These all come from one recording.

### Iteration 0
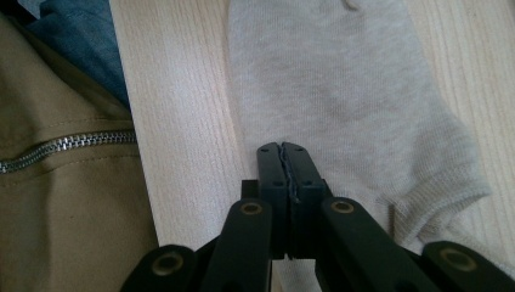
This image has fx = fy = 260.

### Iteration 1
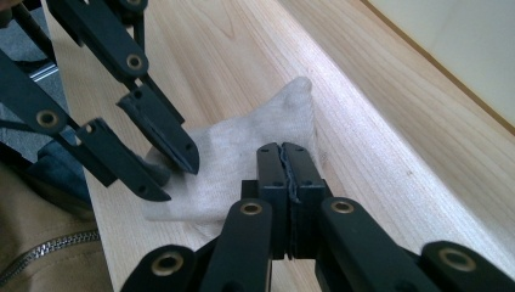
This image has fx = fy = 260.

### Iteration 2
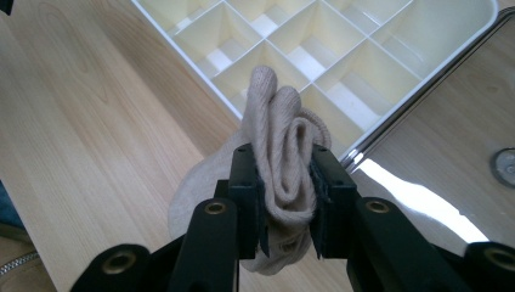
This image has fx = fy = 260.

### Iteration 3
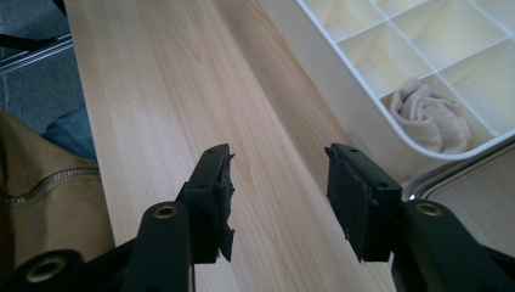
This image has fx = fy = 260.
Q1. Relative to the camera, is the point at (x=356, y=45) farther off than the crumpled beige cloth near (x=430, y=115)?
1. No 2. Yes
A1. 2

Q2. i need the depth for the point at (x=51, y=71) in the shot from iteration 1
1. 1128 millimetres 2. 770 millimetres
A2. 1

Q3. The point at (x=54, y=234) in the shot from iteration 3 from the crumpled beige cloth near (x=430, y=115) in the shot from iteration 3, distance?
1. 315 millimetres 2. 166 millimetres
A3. 1

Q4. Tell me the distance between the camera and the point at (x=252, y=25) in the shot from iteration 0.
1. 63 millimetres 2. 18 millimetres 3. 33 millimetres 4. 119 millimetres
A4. 4

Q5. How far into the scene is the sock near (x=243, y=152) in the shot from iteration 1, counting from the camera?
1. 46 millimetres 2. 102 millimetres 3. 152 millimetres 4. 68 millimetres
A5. 2

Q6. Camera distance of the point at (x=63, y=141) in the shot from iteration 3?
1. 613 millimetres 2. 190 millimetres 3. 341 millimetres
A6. 3

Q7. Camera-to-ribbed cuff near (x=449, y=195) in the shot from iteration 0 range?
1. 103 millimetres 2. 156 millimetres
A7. 1

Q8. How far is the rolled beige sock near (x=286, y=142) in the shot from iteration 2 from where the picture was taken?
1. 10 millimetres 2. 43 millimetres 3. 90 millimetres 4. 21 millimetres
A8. 3

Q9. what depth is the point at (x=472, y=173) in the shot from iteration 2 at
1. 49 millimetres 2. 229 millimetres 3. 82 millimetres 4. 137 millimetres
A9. 2

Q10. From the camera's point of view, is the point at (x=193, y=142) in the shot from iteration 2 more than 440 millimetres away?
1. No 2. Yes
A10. 1

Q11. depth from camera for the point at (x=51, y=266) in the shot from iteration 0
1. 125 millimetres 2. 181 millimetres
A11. 1

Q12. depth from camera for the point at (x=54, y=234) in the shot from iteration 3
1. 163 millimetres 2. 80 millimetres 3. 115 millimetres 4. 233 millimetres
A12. 4

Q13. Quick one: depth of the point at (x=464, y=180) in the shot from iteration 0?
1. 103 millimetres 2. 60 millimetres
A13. 1

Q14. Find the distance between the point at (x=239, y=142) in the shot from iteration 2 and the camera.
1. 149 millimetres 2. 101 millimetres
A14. 2

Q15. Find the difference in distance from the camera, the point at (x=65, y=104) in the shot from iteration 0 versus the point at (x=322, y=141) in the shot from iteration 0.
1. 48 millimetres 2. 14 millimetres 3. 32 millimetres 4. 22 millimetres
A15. 3

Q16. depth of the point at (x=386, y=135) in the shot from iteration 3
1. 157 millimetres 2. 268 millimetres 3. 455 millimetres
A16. 1

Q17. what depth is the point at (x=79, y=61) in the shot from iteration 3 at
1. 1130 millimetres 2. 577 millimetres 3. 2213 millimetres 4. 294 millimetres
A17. 4

